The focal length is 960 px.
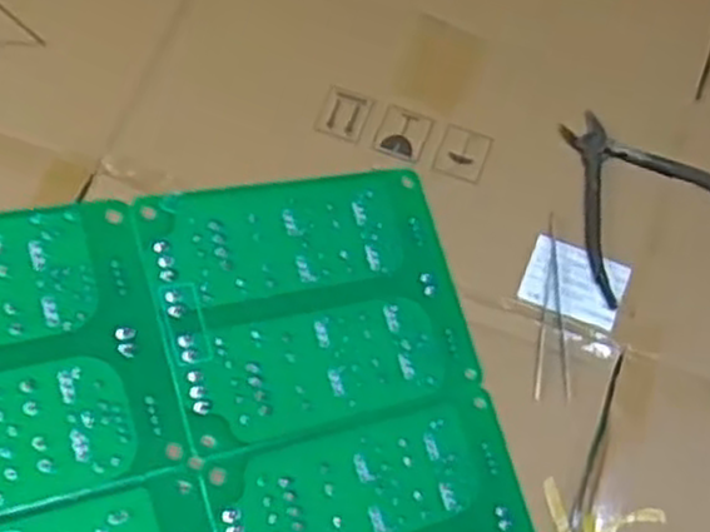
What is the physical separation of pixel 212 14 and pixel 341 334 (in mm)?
537

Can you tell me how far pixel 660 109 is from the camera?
2.298ft

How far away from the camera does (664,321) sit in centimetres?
65.3

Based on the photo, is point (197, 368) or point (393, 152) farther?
point (393, 152)

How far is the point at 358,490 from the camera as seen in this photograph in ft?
0.831

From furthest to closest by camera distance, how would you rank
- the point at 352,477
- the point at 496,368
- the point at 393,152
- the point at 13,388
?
the point at 393,152 > the point at 496,368 > the point at 352,477 > the point at 13,388

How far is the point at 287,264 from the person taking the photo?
0.878ft

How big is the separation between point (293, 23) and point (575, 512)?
415mm

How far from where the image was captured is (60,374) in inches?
9.20

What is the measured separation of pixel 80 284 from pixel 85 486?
4.9 centimetres

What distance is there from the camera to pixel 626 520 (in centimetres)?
60.9

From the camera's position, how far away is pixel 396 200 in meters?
0.289

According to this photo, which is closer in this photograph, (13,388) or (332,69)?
(13,388)

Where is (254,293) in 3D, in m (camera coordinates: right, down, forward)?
(-0.026, 0.007, 0.261)

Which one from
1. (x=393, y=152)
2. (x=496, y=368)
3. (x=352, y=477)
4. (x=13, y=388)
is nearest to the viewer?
(x=13, y=388)

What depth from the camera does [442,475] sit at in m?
0.265

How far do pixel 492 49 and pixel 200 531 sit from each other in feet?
1.832

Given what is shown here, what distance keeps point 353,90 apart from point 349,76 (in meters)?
0.012

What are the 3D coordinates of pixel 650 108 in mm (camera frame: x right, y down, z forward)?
(220, -118, 701)

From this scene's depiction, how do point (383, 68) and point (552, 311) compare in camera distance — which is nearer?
point (552, 311)

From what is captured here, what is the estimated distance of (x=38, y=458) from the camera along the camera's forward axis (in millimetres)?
224

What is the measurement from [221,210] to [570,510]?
428 millimetres

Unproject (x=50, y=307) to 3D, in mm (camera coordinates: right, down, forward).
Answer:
(-72, 10, 238)
